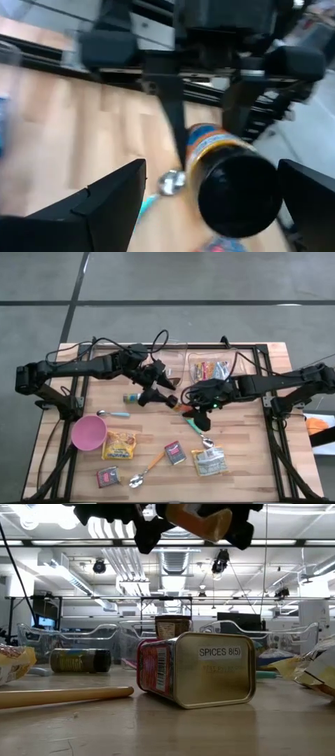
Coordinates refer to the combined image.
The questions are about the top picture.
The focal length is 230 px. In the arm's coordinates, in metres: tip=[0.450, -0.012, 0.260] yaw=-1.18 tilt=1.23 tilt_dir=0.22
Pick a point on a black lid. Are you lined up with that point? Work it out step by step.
Black lid: at (237, 192)
Where the gripper would land if lowered vertically: (214, 167)
Error right in the image ~ 0.012 m
Error up in the image ~ -0.011 m
Image right, in the arm's axes = (cos(yaw), sin(yaw)) = (cos(-1.18), sin(-1.18)) = (0.381, -0.925)
Image up, in the arm's axes = (-sin(yaw), cos(yaw)) = (0.925, 0.381)
Move = error right * image right + error up * image up = 0.012 * (0.381, -0.925) + (-0.011) * (0.925, 0.381) = (-0.006, -0.015) m
Target = tip + move = (0.450, -0.012) + (-0.006, -0.015) = (0.444, -0.027) m
Distance to move = sqrt((-0.006)**2 + (-0.015)**2) = 0.016 m
Lined up (within 0.02 m)? 0.016 < 0.02, so yes
